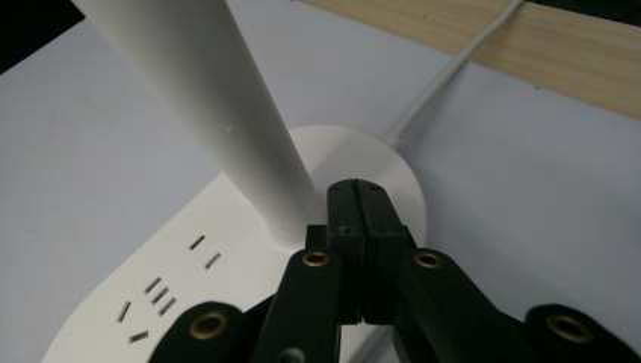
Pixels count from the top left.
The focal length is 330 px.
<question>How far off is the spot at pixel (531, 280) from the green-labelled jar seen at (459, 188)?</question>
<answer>I can't spot any green-labelled jar.</answer>
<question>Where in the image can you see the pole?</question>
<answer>(197, 91)</answer>
